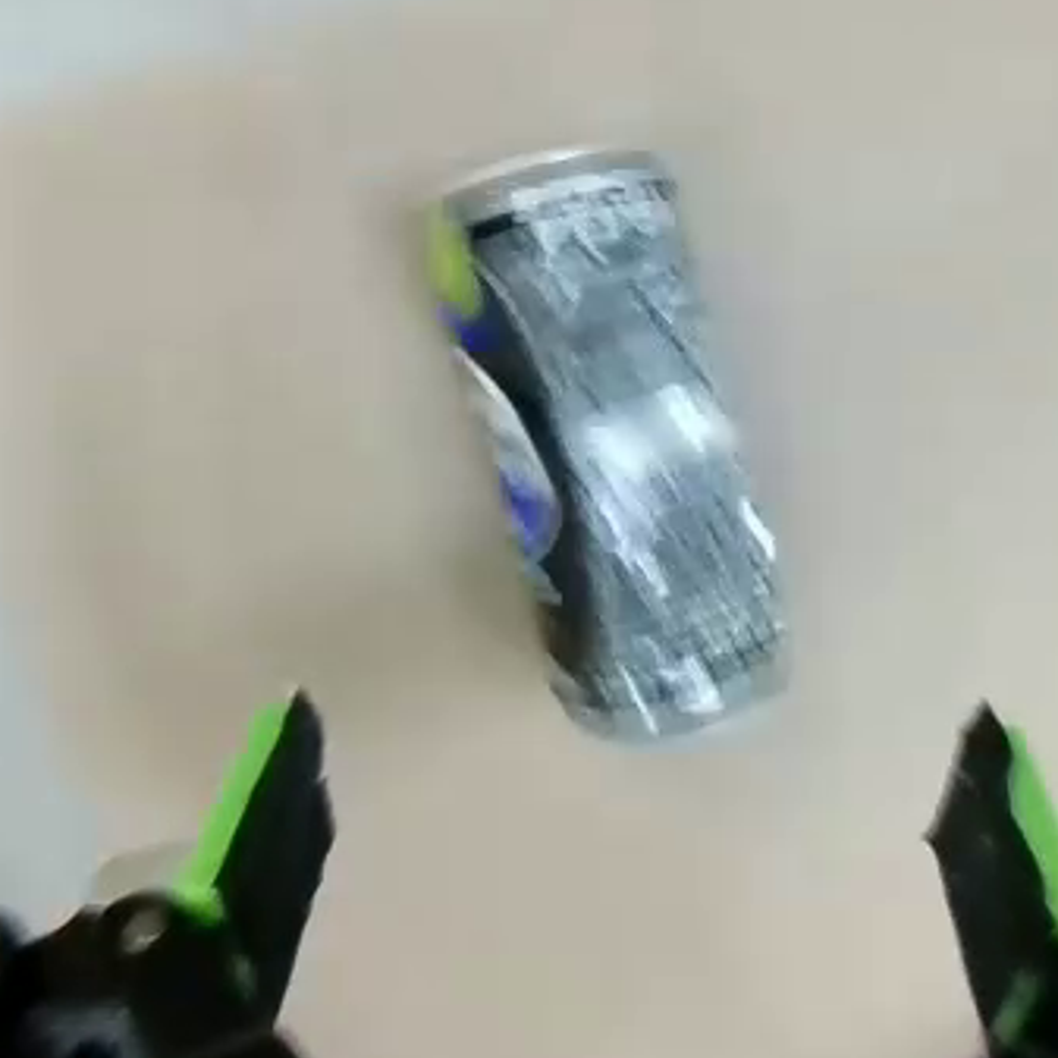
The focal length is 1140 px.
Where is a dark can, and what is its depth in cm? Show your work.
Pixel: (607, 437)
Edge pixels: (532, 159), (695, 730)
Size in the image = sqrt((695 - 532)^2 + (730 - 159)^2) = 594 px
Physical size ≈ 11.8 cm
Distance = focal length * physical size / size in the image = 1140 * 11.8 / 594 = 22.6 cm
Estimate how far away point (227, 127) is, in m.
0.25
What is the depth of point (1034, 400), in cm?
28.5
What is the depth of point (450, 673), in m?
0.27
